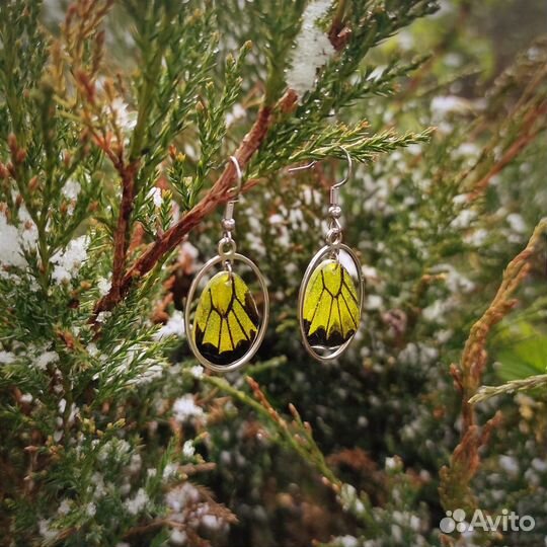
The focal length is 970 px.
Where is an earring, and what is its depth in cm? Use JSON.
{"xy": [227, 304], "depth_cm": 22.9}
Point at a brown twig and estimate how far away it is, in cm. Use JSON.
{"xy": [196, 212], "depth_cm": 21.1}
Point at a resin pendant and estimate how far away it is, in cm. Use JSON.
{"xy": [225, 319], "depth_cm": 22.9}
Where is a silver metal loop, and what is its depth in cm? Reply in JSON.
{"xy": [260, 327], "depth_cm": 23.7}
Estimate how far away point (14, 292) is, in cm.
21.1
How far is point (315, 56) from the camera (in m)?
0.216
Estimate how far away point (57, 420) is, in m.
0.233
